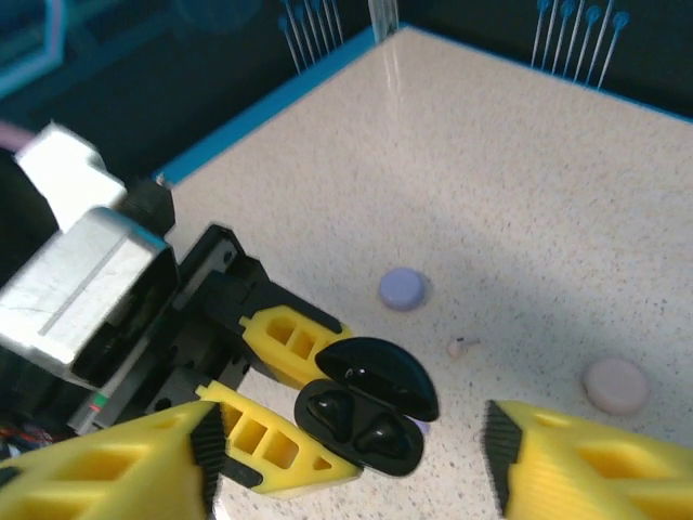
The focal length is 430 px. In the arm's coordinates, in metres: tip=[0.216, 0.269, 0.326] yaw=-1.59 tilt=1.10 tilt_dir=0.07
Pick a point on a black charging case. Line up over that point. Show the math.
Black charging case: at (368, 418)
Where the gripper would land: (387, 473)
Error right in the picture ≈ -0.004 m
Error up in the picture ≈ 0.017 m
Picture right, in the arm's axes = (cos(yaw), sin(yaw)) = (cos(-1.59), sin(-1.59)) = (-0.019, -1.000)
Picture up, in the arm's axes = (-sin(yaw), cos(yaw)) = (1.000, -0.019)
Move = error right × picture right + error up × picture up = -0.004 × (-0.019, -1.000) + 0.017 × (1.000, -0.019) = (0.017, 0.004) m
Goal = tip + move = (0.216, 0.269) + (0.017, 0.004) = (0.233, 0.273) m
Length of the move = √(0.017² + 0.004²) = 0.017 m
Lined up before moving (within 0.02 m)? 0.017 < 0.02, so yes
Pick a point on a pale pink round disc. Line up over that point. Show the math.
Pale pink round disc: at (614, 384)
Where the gripper would land: (387, 473)
Error right in the picture ≈ 0.174 m
Error up in the picture ≈ 0.102 m
Picture right, in the arm's axes = (cos(yaw), sin(yaw)) = (cos(-1.59), sin(-1.59)) = (-0.019, -1.000)
Picture up, in the arm's axes = (-sin(yaw), cos(yaw)) = (1.000, -0.019)
Move = error right × picture right + error up × picture up = 0.174 × (-0.019, -1.000) + 0.102 × (1.000, -0.019) = (0.099, -0.176) m
Goal = tip + move = (0.216, 0.269) + (0.099, -0.176) = (0.315, 0.093) m
Length of the move = √(0.099² + (-0.176)²) = 0.202 m
Lined up before moving (within 0.02 m)? 0.202 ≥ 0.02, so no
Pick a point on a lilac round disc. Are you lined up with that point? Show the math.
Lilac round disc: at (403, 287)
Where the gripper would land: (387, 473)
Error right in the picture ≈ 0.002 m
Error up in the picture ≈ 0.223 m
Picture right, in the arm's axes = (cos(yaw), sin(yaw)) = (cos(-1.59), sin(-1.59)) = (-0.019, -1.000)
Picture up, in the arm's axes = (-sin(yaw), cos(yaw)) = (1.000, -0.019)
Move = error right × picture right + error up × picture up = 0.002 × (-0.019, -1.000) + 0.223 × (1.000, -0.019) = (0.223, -0.006) m
Goal = tip + move = (0.216, 0.269) + (0.223, -0.006) = (0.439, 0.263) m
Length of the move = √(0.223² + (-0.006)²) = 0.223 m
Lined up (within 0.02 m)? 0.223 ≥ 0.02, so no
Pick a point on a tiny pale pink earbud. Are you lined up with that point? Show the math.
Tiny pale pink earbud: at (462, 347)
Where the gripper would land: (387, 473)
Error right in the picture ≈ 0.055 m
Error up in the picture ≈ 0.156 m
Picture right, in the arm's axes = (cos(yaw), sin(yaw)) = (cos(-1.59), sin(-1.59)) = (-0.019, -1.000)
Picture up, in the arm's axes = (-sin(yaw), cos(yaw)) = (1.000, -0.019)
Move = error right × picture right + error up × picture up = 0.055 × (-0.019, -1.000) + 0.156 × (1.000, -0.019) = (0.155, -0.058) m
Goal = tip + move = (0.216, 0.269) + (0.155, -0.058) = (0.371, 0.211) m
Length of the move = √(0.155² + (-0.058)²) = 0.165 m
Lined up (within 0.02 m)? 0.165 ≥ 0.02, so no
